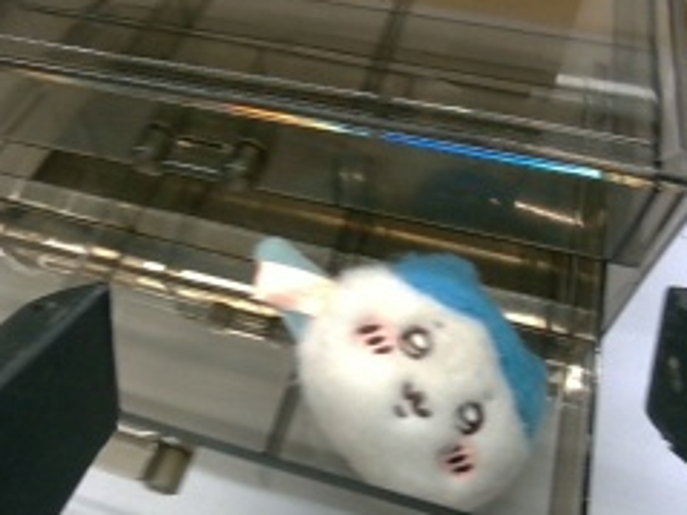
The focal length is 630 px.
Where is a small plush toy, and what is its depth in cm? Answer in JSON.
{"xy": [423, 378], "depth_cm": 14.3}
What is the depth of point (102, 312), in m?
0.088
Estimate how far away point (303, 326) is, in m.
0.159
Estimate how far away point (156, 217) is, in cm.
26.1
